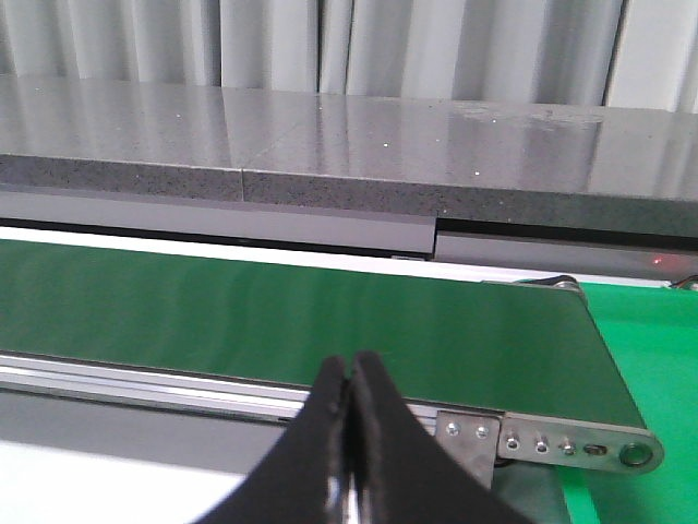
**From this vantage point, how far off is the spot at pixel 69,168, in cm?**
The depth is 62.9 cm.

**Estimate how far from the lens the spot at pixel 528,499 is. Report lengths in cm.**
The camera is 32.3 cm from the spot at pixel 528,499.

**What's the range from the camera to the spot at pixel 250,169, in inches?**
That's 23.8 in.

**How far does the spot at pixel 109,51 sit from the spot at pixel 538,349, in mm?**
It comes to 1247 mm.

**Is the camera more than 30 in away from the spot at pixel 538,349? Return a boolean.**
False

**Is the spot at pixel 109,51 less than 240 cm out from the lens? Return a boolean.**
True

